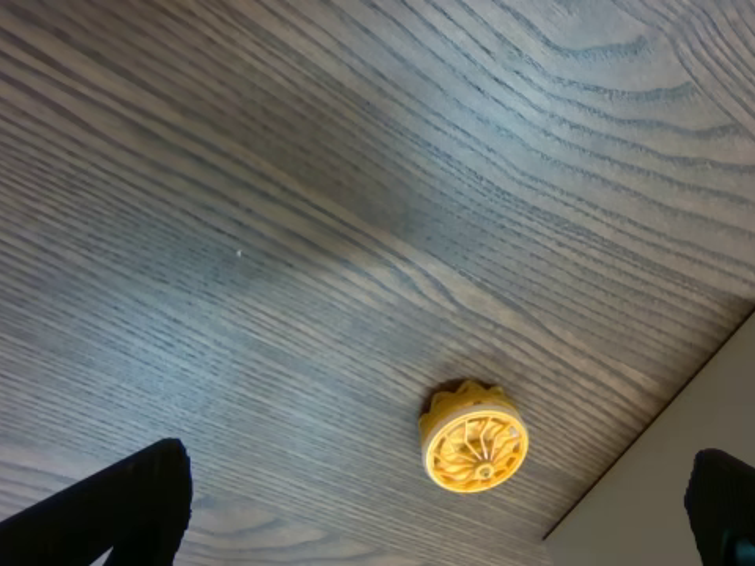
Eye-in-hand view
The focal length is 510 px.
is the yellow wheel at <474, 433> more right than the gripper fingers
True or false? true
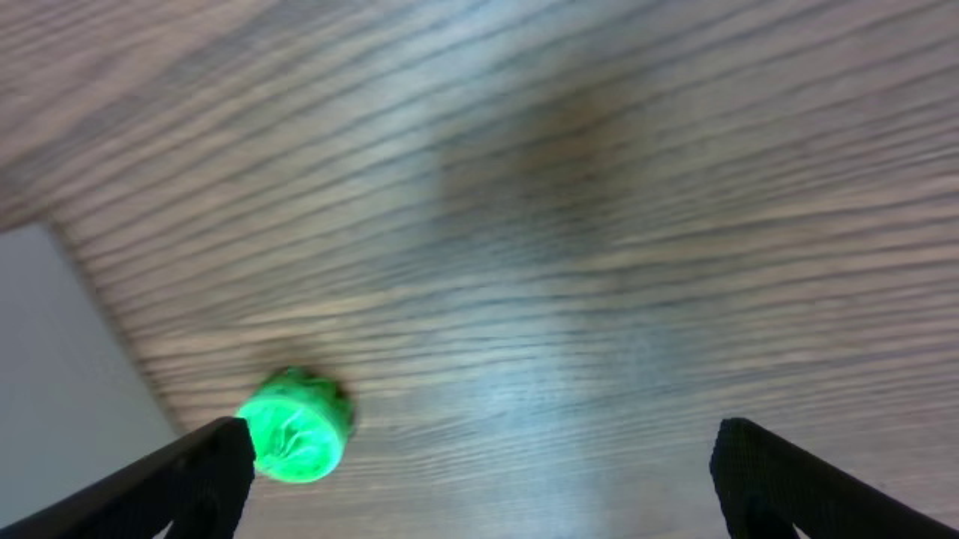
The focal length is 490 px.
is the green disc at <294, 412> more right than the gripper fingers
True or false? false
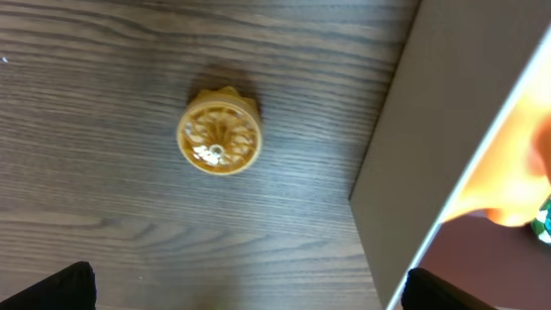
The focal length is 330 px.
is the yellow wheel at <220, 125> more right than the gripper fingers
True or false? false
